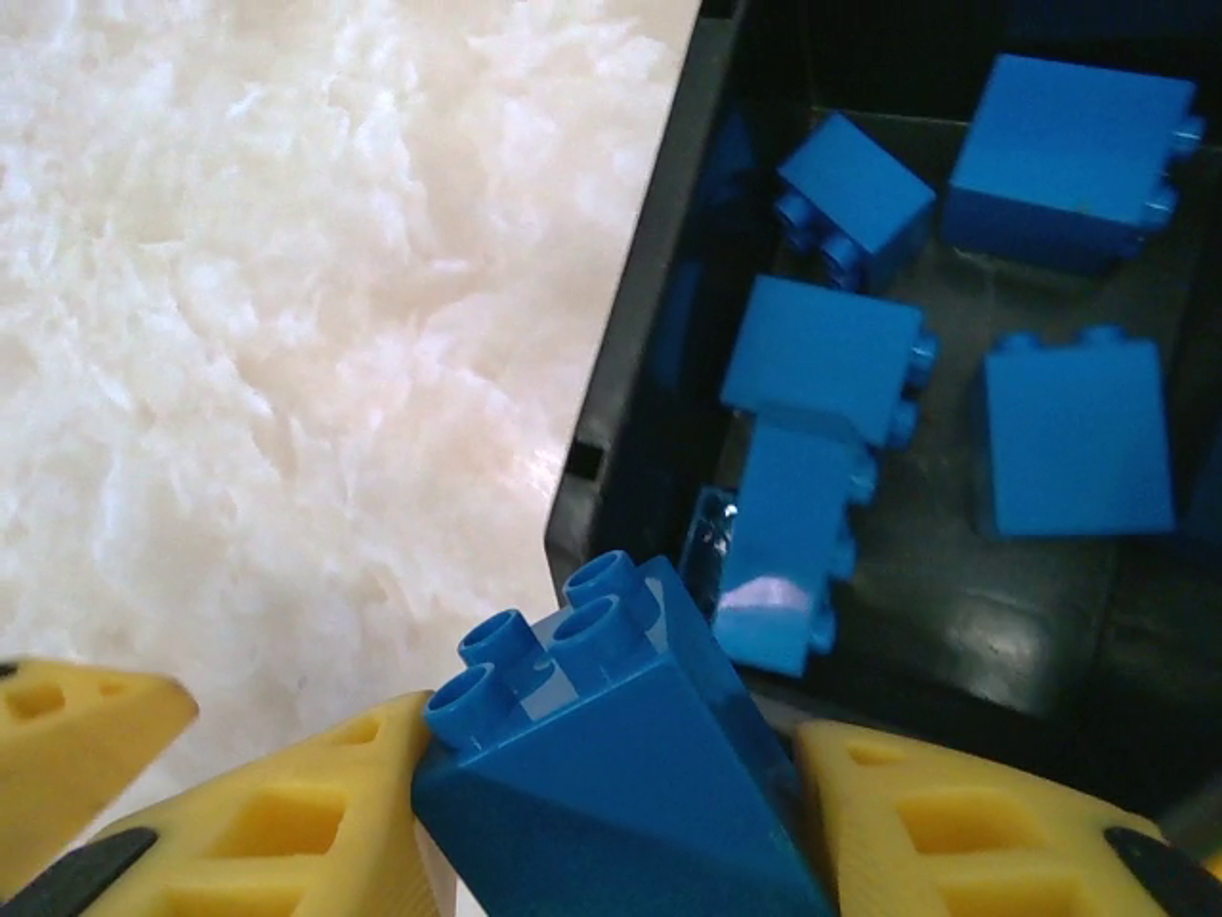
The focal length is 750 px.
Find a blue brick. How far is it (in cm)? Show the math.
Location: (1072, 144)
Endpoints: (1054, 268), (1094, 69)
Apparent size = √((1094 − 1054)² + (268 − 69)²) = 203 px
Physical size ≈ 4.3 cm
Distance = focal length × physical size ÷ apparent size = 750 × 4.3 ÷ 203 = 15.9 cm
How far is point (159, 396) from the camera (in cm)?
28.0
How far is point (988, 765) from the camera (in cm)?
7.5
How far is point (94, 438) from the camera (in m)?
0.289
